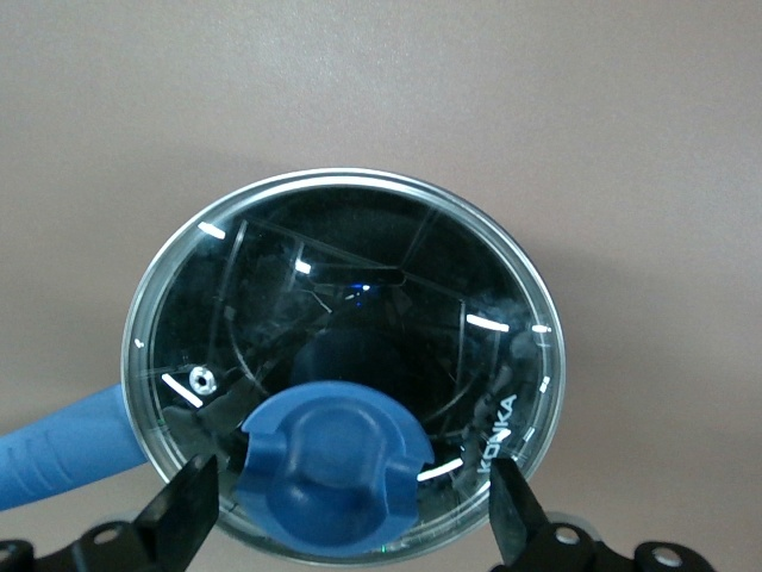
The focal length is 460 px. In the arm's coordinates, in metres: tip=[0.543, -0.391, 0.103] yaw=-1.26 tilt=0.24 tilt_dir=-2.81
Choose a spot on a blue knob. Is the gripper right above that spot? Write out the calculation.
Blue knob: at (333, 464)
Where the gripper would land: (355, 465)
Offset right in the picture ≈ -0.005 m
Offset up in the picture ≈ 0.013 m
Picture right, in the arm's axes = (cos(yaw), sin(yaw)) = (cos(-1.26), sin(-1.26)) = (0.306, -0.952)
Picture up, in the arm's axes = (-sin(yaw), cos(yaw)) = (0.952, 0.306)
Move = offset right × picture right + offset up × picture up = -0.005 × (0.306, -0.952) + 0.013 × (0.952, 0.306) = (0.011, 0.009) m
Goal = tip + move = (0.543, -0.391) + (0.011, 0.009) = (0.554, -0.382) m
Length of the move = √(0.011² + 0.009²) = 0.014 m
Lined up (within 0.02 m)? 0.014 < 0.02, so yes
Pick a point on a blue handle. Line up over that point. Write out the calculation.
Blue handle: at (61, 447)
Where the gripper would land: (355, 465)
Offset right in the picture ≈ -0.123 m
Offset up in the picture ≈ -0.008 m (measured parallel to the ground, though from here the point appears above the landing spot)
Picture right, in the arm's axes = (cos(yaw), sin(yaw)) = (cos(-1.26), sin(-1.26)) = (0.306, -0.952)
Picture up, in the arm's axes = (-sin(yaw), cos(yaw)) = (0.952, 0.306)
Move = offset right × picture right + offset up × picture up = -0.123 × (0.306, -0.952) + (-0.008) × (0.952, 0.306) = (-0.045, 0.115) m
Goal = tip + move = (0.543, -0.391) + (-0.045, 0.115) = (0.498, -0.276) m
Length of the move = √((-0.045)² + 0.115²) = 0.123 m
Lined up before moving (within 0.02 m)? 0.123 ≥ 0.02, so no
